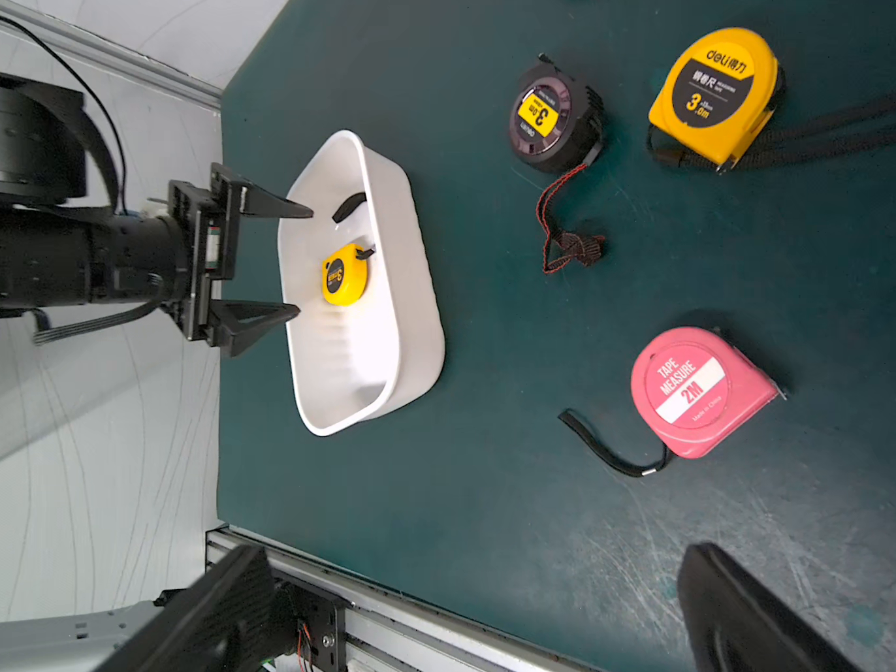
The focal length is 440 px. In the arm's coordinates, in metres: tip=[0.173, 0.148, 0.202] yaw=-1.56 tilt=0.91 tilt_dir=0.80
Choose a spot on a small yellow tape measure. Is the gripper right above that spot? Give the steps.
Small yellow tape measure: at (714, 104)
Where the gripper would land: (709, 463)
Offset right in the picture ≈ 0.019 m
Offset up in the picture ≈ 0.176 m
Picture right, in the arm's axes = (cos(yaw), sin(yaw)) = (cos(-1.56), sin(-1.56)) = (0.011, -1.000)
Picture up, in the arm's axes = (-sin(yaw), cos(yaw)) = (1.000, 0.011)
Move = offset right × picture right + offset up × picture up = 0.019 × (0.011, -1.000) + 0.176 × (1.000, 0.011) = (0.176, -0.017) m
Target = tip + move = (0.173, 0.148) + (0.176, -0.017) = (0.349, 0.131) m
Distance to move = √(0.176² + (-0.017)²) = 0.177 m
Lined up (within 0.02 m)? 0.177 ≥ 0.02, so no
